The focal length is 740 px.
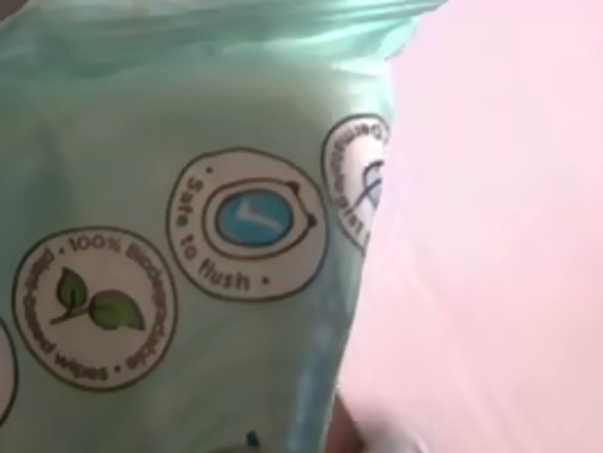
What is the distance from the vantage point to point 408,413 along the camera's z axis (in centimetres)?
67.7

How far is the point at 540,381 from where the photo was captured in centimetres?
61.0

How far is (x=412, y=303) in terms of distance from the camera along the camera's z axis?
24.89 inches

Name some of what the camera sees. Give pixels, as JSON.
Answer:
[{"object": "green pouch", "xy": [17, 265]}]

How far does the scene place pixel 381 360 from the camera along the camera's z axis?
0.67 metres

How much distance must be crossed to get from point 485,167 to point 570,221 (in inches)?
2.66

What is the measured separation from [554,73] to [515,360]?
221mm

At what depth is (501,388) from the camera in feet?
2.06

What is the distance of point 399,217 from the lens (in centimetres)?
60.9

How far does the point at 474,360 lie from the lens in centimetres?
62.9

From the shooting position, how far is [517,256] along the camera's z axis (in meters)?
0.58

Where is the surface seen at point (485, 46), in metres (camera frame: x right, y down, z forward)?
(0.119, -0.119, 0.538)

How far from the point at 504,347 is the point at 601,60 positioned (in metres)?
0.22

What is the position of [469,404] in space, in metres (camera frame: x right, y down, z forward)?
(0.137, 0.150, 0.647)

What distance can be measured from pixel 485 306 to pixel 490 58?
0.19m
